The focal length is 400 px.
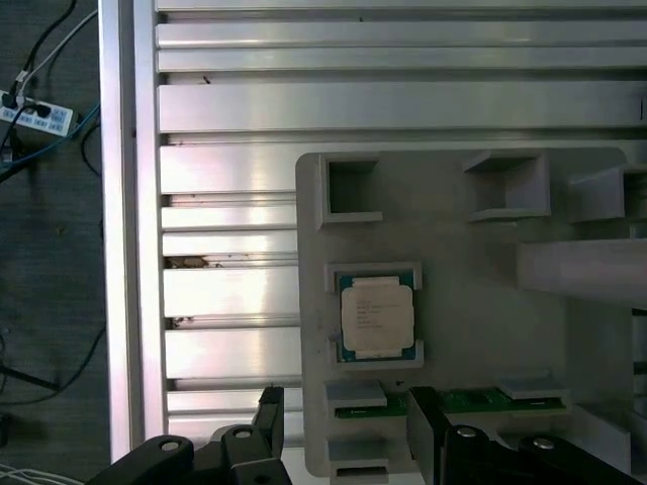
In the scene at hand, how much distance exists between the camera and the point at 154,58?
25.8 cm

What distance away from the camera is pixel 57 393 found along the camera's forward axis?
108.9cm

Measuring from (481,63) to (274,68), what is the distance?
0.137 meters

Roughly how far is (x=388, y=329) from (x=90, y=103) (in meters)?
1.162

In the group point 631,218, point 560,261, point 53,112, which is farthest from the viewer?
point 53,112

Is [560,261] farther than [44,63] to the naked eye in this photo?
No

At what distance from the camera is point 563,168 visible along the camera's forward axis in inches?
10.17

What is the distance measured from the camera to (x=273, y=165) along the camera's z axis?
10.24 inches

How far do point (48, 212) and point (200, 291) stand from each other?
106.4 centimetres

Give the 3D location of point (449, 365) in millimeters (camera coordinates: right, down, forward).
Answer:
(82, 75, 257)

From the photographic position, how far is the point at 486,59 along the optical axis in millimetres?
264

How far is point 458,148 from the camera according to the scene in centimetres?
26.5

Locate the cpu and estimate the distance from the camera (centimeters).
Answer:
(377, 315), 24.1 centimeters

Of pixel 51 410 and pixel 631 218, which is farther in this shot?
pixel 51 410

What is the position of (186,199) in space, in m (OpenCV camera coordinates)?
(-0.089, -0.032, 0.262)

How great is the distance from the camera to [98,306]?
1.087 m

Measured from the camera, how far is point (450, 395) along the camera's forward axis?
0.253 m

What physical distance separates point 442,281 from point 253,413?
0.151 m
